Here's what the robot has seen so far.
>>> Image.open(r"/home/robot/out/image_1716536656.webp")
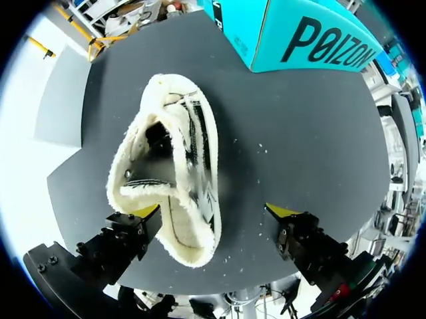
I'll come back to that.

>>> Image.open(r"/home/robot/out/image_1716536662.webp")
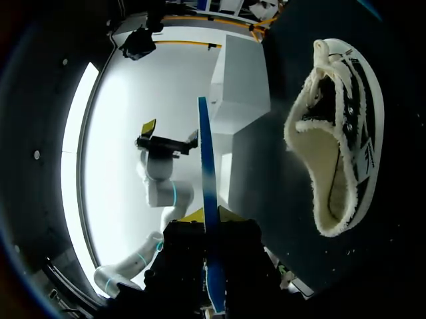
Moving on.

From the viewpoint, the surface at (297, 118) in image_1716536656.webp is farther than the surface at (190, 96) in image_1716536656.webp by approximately 42 mm.
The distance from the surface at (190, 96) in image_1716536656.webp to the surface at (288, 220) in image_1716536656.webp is 151 mm.
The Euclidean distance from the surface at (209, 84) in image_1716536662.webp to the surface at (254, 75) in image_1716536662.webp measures 1397 mm.
